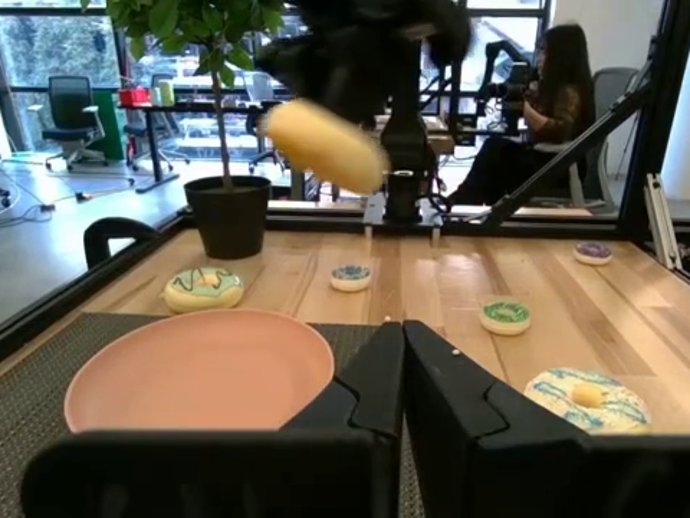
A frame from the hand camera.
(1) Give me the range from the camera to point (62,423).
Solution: About 34.4 cm from the camera.
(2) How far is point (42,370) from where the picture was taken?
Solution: Somewhere near 40.5 cm.
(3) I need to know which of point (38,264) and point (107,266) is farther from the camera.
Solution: Point (38,264) is further away.
